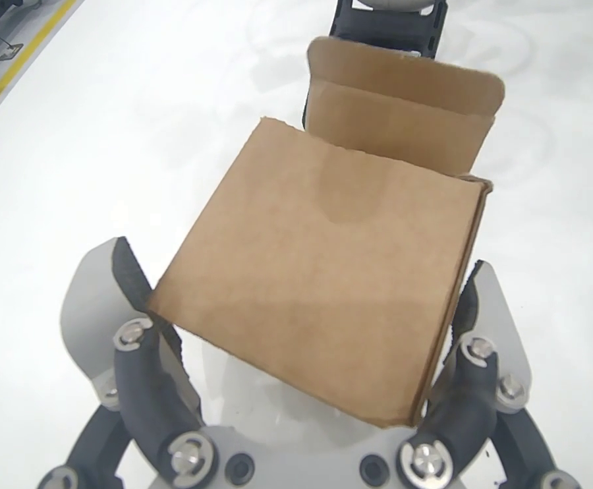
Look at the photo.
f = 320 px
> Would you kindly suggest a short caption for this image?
Robot gripper around a cardboard box
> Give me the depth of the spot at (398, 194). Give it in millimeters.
~99 mm
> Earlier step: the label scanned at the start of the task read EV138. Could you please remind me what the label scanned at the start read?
It read EV138.
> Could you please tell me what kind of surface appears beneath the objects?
It is a plain, white surface with some faint marks.
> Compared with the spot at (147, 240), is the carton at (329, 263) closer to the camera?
yes
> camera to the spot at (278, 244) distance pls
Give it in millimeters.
~98 mm
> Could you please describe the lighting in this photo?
The scene is brightly and fairly evenly lit, with some soft shadows.
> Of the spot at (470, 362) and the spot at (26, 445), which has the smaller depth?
the spot at (470, 362)
